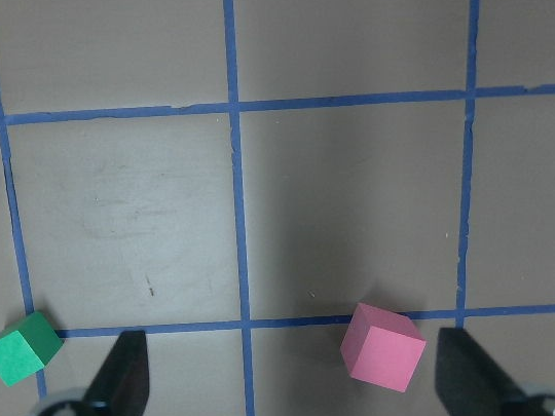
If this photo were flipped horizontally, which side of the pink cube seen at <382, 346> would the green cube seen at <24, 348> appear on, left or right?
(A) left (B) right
B

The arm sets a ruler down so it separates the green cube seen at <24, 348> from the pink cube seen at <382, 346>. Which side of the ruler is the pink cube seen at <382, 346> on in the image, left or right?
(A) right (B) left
A

